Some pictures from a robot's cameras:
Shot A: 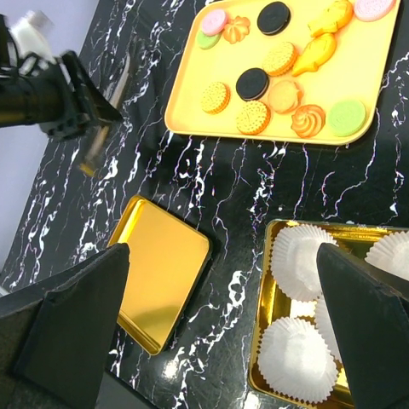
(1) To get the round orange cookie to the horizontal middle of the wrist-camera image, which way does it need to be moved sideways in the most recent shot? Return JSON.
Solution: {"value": "left"}
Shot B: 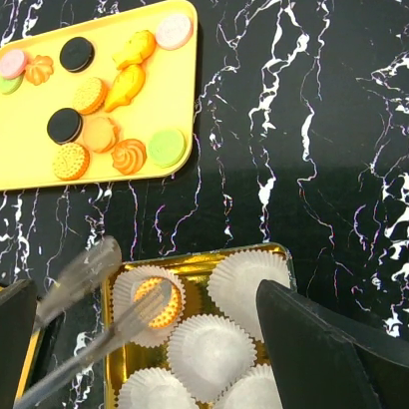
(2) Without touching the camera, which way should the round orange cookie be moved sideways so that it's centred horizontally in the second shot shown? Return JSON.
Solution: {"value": "right"}
